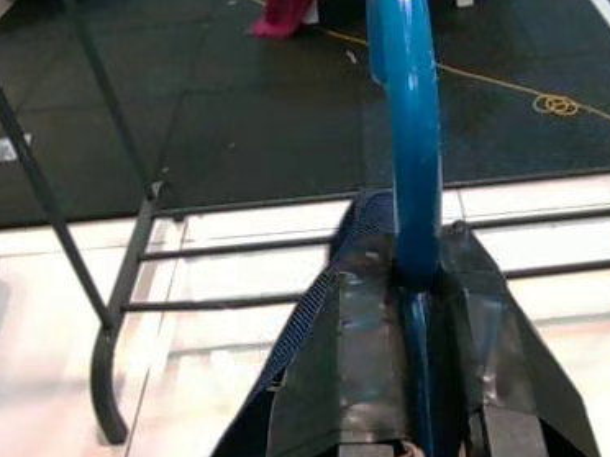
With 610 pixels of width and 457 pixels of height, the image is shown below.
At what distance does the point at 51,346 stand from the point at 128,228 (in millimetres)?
292

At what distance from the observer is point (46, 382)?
43.22 inches

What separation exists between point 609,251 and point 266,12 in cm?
116.9

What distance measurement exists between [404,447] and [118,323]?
0.981 metres

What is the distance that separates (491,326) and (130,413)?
1.030 metres

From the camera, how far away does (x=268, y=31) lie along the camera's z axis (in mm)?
1859

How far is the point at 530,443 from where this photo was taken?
2.59 inches

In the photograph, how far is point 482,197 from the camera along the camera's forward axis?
1256 mm

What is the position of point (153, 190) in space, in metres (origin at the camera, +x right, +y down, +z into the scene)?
(-0.272, -0.070, 1.206)

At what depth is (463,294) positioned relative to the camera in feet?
0.263

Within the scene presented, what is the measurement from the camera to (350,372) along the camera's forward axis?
2.79 inches

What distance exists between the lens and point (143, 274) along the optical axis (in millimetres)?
1240

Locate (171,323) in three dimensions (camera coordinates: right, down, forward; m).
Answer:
(-0.224, 0.158, 1.147)

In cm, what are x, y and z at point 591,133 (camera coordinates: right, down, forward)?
(59.8, -19.8, 134.0)

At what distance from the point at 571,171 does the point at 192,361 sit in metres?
0.780

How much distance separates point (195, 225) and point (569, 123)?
810 mm

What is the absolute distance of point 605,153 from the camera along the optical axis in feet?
4.225

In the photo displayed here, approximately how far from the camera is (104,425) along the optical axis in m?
0.965
